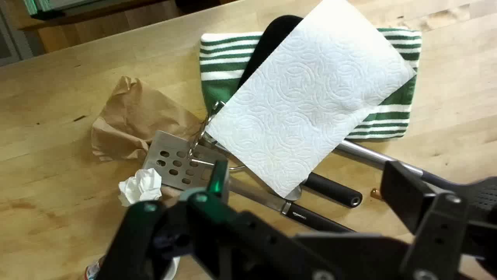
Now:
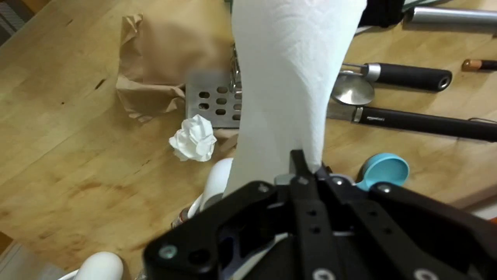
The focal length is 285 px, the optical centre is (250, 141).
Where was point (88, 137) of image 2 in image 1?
[45, 159]
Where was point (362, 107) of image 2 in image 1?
[290, 203]
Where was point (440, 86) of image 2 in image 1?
[352, 203]
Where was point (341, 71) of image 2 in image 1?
hidden
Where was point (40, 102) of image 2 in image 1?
[18, 116]
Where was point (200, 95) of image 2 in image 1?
[161, 153]
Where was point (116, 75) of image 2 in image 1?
[97, 116]
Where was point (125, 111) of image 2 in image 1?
[90, 147]
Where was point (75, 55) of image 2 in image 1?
[70, 90]
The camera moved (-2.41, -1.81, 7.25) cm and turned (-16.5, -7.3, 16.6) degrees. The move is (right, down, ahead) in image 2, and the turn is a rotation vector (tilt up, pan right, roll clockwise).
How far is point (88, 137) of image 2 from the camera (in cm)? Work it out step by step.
Match in image 1: (45, 159)
Lens distortion: small
Corrected for the turn = (45, 159) rotated by (16.5, 7.3, -16.6) degrees = (97, 128)
Parallax in x = 97 − 88 = 9 px, too small to triangulate
Depth by eye ≈ 44.4 cm
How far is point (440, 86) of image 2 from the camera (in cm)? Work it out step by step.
Match in image 1: (352, 203)
Lens distortion: small
Corrected for the turn = (352, 203) rotated by (16.5, 7.3, -16.6) degrees = (396, 83)
Parallax in x = 396 − 440 = -44 px
Pixels from centre = 396 − 250 = 146 px
Depth = (focal length × move right − pixels from centre × move ahead) / parallax = (285 × (-2.41) − 146 × 7.25) / (-44) = (-686.85 − 1058.5) / (-44) = -1745.35 / (-44) = 39.7 cm
